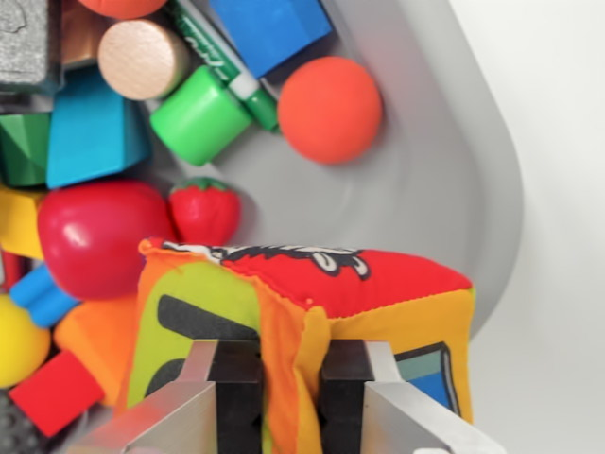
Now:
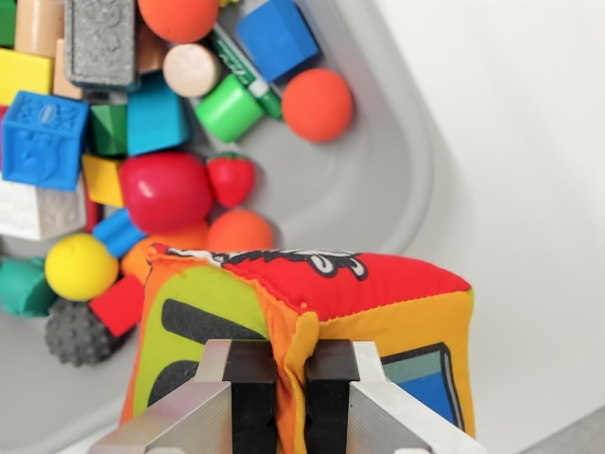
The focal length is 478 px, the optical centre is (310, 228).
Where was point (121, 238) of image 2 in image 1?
[50, 302]
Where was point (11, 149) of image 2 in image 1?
out of view
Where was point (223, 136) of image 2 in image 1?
[193, 156]
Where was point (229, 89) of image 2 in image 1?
[199, 88]
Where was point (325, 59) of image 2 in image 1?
[341, 42]
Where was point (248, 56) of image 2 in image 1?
[227, 39]
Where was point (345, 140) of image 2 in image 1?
[367, 158]
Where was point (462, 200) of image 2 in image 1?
[526, 237]
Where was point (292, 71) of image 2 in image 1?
[292, 61]
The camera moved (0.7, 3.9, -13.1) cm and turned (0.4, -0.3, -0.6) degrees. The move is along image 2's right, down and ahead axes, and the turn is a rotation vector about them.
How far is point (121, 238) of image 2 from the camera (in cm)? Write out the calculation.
In image 1: (50, 302)
Lens distortion: small
With the camera's turn undone = (50, 302) rotated by (-0.4, 0.3, 0.6) degrees = (52, 302)
Parallax in x = 52 − 121 = -69 px
Pixels from centre = 52 − 310 = -258 px
Depth = (focal length × move right − pixels from centre × move ahead) / parallax = (478 × 0.7 − (-258) × (-13.1)) / (-69) = (334.6 − 3379.8) / (-69) = -3045.2 / (-69) = 44.1 cm
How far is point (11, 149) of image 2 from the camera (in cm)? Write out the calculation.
In image 1: out of view, so can't triangulate
Estimated depth ≈ 37.5 cm
